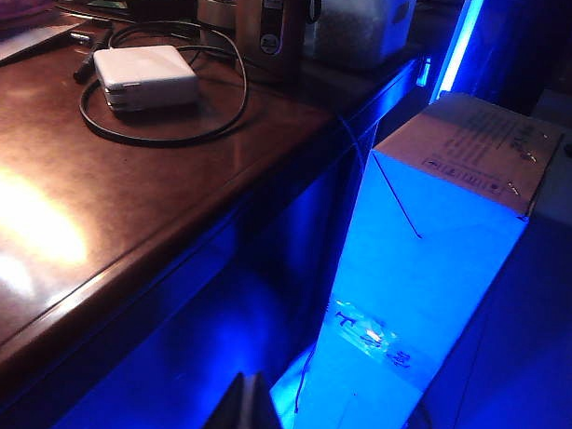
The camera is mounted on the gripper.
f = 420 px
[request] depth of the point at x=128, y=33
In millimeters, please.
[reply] The point at x=128, y=33 sits about 536 millimeters away.
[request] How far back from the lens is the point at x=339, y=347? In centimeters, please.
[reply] Its depth is about 44.3 centimeters.
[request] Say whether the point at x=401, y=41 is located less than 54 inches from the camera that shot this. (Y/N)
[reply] Y.
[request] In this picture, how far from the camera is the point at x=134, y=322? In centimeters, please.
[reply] Around 24.8 centimeters.
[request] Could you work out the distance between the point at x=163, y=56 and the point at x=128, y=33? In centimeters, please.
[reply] They're about 16.4 centimeters apart.
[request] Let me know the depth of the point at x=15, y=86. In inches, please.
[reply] It's about 15.8 inches away.
